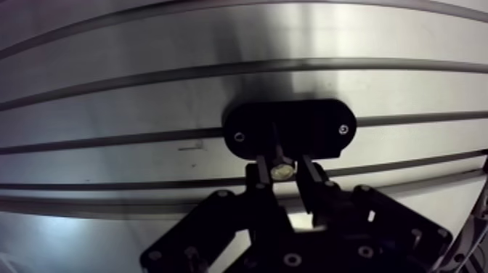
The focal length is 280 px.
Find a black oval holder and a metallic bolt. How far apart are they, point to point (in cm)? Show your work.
Black oval holder: at (320, 125), depth ≈ 20.3 cm
Metallic bolt: at (279, 170), depth ≈ 17.7 cm
Difference across the image ≈ 4.7 cm
Depth difference = 20.3 − 17.7 = 2.6 cm
Distance = √(difference across the image² + depth difference²) = √(4.7² + 2.6²) = 5.4 cm
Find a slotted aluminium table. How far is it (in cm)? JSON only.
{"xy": [145, 94], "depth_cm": 20.3}
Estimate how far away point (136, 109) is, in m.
0.21
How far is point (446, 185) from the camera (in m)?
0.24
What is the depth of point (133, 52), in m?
0.19
